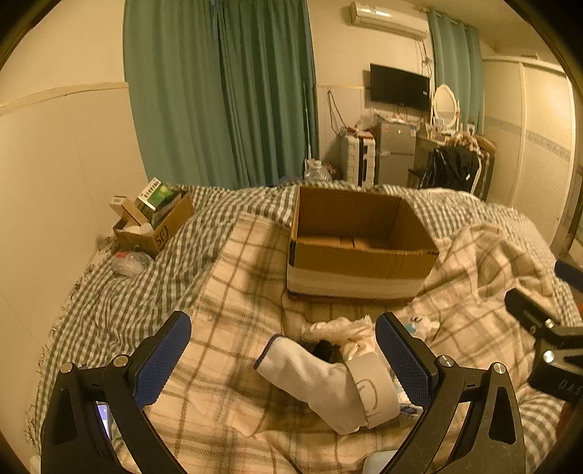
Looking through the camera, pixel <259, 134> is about 85.7 in away.
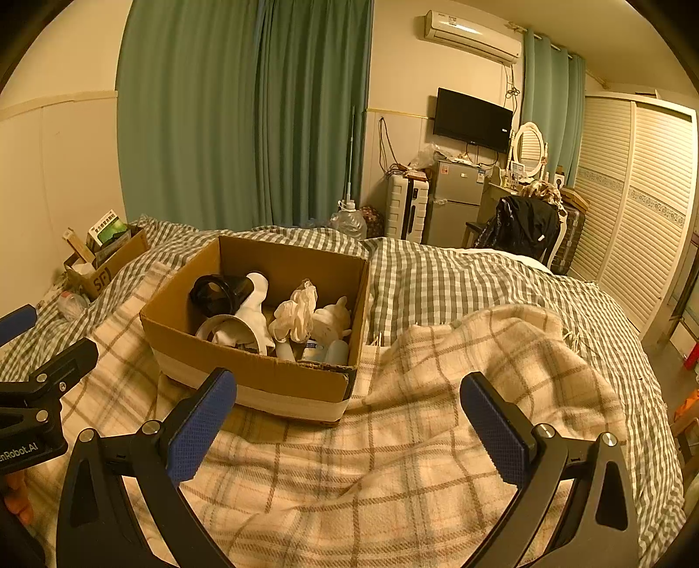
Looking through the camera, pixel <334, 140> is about 80.7 in away.
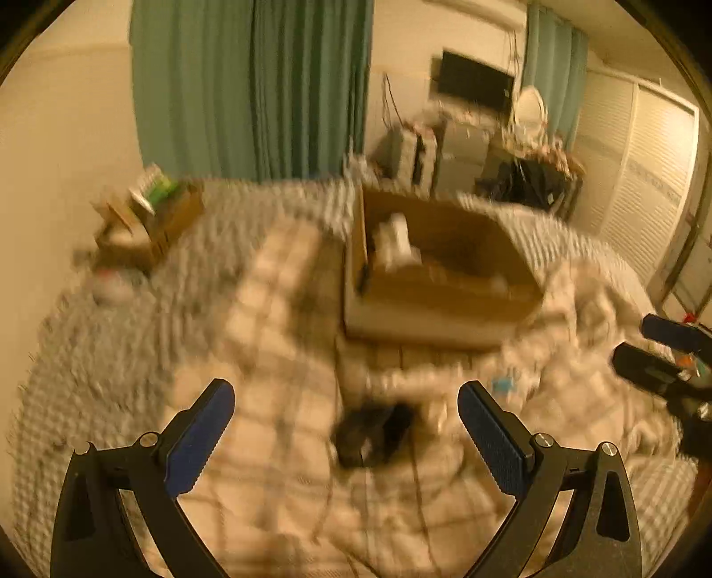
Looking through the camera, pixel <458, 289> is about 9.4 in away.
